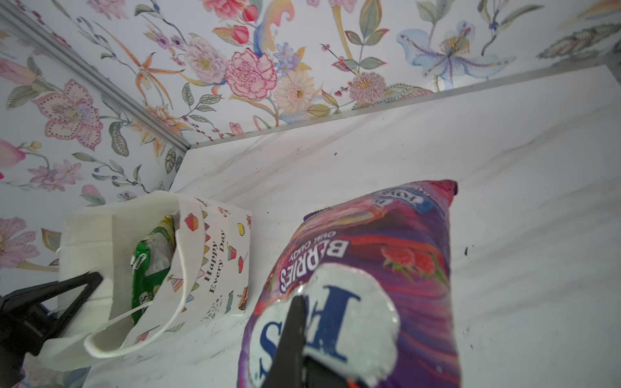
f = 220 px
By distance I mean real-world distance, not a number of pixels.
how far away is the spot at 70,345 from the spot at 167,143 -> 718 millimetres
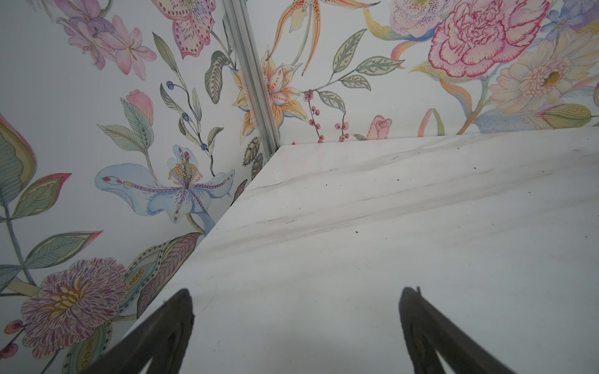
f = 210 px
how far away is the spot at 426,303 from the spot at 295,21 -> 511 millimetres
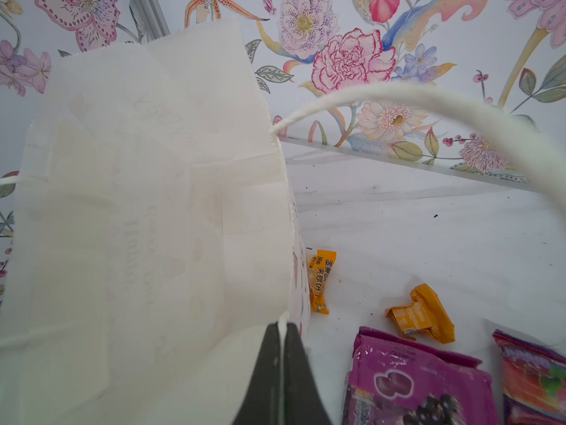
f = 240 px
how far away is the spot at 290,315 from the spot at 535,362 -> 358 millimetres
